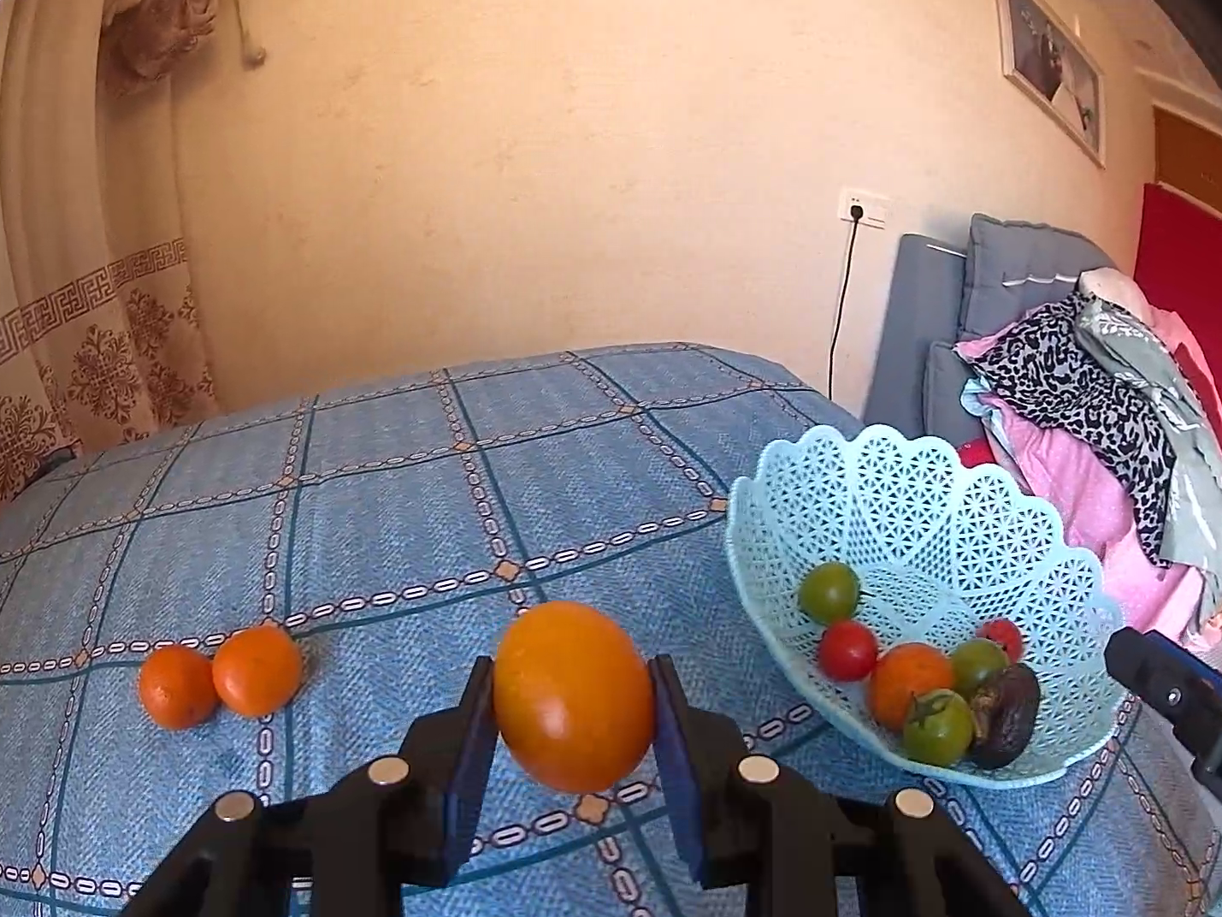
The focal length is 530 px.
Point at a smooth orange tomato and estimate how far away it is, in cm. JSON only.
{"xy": [571, 683], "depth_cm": 10.2}
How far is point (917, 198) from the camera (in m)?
1.002
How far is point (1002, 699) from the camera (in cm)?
13.7
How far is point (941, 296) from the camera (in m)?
1.085
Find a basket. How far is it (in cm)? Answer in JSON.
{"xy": [947, 547], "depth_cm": 24.6}
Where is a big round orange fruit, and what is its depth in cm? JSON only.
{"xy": [177, 695], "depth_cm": 16.3}
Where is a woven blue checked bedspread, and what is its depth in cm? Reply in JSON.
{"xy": [391, 521], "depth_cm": 28.6}
